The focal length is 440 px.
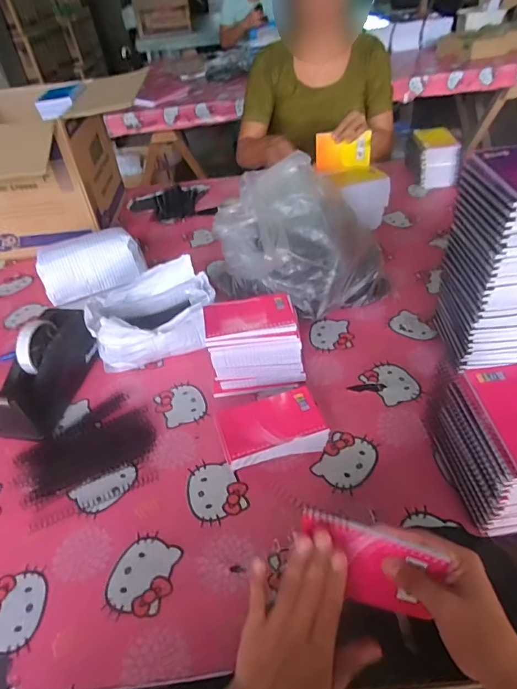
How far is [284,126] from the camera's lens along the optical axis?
1321 millimetres

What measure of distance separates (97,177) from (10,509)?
0.797m

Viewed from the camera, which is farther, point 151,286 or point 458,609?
point 151,286

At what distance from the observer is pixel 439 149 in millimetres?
1104

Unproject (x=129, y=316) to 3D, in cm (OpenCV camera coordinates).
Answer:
(-23.0, -4.9, 78.4)

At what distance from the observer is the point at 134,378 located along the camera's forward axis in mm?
744

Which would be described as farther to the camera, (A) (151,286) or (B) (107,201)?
(B) (107,201)

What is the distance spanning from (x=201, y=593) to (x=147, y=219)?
954 mm

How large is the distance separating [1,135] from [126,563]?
950mm

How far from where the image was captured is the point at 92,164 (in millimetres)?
1043

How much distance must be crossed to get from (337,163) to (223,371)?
0.749m

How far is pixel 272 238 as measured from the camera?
2.156ft

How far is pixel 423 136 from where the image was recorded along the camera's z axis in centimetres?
116.4

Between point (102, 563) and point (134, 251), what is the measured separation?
59.8 cm

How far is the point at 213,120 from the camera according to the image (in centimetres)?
211.1

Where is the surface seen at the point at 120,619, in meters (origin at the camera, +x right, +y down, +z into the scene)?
(-0.147, 0.293, 0.471)

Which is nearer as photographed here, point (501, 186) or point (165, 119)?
point (501, 186)

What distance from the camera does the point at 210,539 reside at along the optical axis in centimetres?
52.6

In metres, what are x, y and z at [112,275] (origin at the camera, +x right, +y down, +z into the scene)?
(-0.297, -0.141, 0.898)

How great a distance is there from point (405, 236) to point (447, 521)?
25.86 inches

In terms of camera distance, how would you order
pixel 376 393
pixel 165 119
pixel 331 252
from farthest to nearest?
1. pixel 165 119
2. pixel 331 252
3. pixel 376 393

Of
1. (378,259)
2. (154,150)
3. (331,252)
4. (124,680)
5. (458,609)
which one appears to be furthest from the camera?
(154,150)

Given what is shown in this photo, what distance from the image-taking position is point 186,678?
0.432 meters
